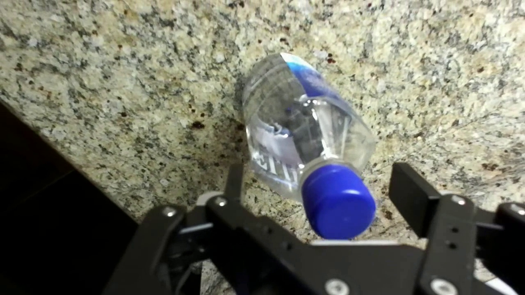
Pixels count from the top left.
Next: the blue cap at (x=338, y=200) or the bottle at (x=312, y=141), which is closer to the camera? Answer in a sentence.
Checking the blue cap at (x=338, y=200) against the bottle at (x=312, y=141), the one with less depth is the blue cap.

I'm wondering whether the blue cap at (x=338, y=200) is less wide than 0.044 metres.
yes

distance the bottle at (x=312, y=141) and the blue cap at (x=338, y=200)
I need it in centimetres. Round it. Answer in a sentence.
Going straight from the bottle at (x=312, y=141) to the blue cap at (x=338, y=200) covers 4 centimetres.

